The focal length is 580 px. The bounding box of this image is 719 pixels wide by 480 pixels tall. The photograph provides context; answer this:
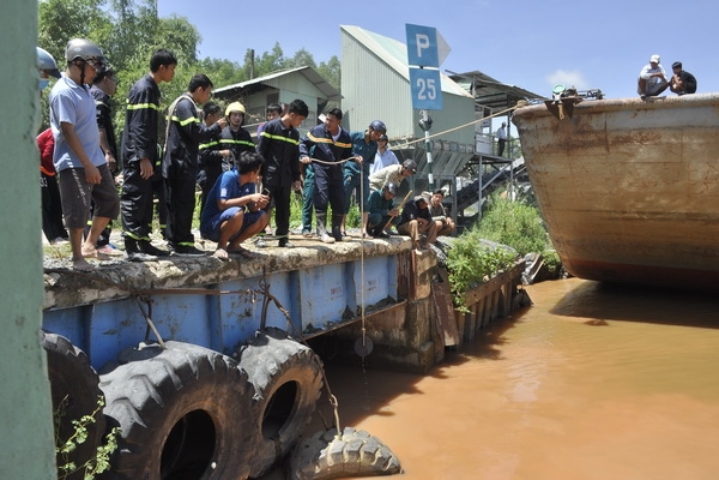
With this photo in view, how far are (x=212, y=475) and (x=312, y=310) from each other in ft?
6.96

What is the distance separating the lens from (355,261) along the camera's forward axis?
625cm

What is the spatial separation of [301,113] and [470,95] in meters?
17.1

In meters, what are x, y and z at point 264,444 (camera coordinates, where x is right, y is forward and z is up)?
(-0.70, 4.26, -1.51)

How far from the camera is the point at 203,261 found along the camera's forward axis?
4.12 m

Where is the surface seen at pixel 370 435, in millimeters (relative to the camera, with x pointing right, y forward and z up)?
(103, 5242, -1768)

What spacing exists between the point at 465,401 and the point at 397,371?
1.30m

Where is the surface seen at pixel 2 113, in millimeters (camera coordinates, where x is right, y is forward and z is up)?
(-642, 1040, 228)

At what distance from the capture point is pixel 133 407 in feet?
9.93

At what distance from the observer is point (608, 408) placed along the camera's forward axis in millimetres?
6113

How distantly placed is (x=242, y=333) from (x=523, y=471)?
2.58m

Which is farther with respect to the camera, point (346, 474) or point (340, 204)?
point (340, 204)

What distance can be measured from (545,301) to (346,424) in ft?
24.6

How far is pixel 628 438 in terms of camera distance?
17.5 ft

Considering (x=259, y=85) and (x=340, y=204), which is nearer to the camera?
(x=340, y=204)

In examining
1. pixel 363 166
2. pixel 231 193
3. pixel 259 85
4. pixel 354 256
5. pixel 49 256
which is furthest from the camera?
pixel 259 85

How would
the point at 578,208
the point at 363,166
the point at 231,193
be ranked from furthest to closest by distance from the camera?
the point at 578,208 > the point at 363,166 > the point at 231,193

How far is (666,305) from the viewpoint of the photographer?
37.2 feet

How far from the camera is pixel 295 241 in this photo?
624 cm

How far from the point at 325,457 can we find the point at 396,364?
3179 millimetres

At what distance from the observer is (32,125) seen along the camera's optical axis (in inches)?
43.1

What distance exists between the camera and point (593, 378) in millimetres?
7117

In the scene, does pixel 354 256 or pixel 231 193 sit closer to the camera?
pixel 231 193
